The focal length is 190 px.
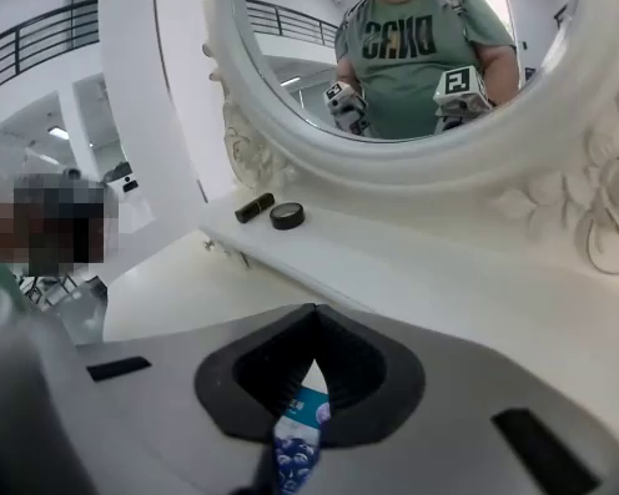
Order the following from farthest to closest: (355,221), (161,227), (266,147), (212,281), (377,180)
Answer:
(161,227) → (212,281) → (266,147) → (355,221) → (377,180)

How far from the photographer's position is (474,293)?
131 millimetres

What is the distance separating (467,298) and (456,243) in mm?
68

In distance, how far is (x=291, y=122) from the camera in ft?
0.708

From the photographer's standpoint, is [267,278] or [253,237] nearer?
[253,237]

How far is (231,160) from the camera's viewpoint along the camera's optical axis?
36.1 cm

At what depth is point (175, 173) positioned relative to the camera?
681 millimetres

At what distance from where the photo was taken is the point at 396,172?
0.161 m

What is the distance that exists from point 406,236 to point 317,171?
135mm

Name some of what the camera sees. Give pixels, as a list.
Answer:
- packet (297, 440)

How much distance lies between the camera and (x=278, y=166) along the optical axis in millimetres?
290

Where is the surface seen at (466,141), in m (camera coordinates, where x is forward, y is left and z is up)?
(0.106, -0.125, 0.079)

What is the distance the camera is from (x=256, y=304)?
0.280 meters

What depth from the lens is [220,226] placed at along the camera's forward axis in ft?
0.985

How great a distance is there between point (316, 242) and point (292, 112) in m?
0.188

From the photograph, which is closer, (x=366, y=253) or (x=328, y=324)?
(x=328, y=324)

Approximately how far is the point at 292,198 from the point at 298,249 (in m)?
0.133

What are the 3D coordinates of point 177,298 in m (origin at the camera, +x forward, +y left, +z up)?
(0.308, 0.239, -0.101)
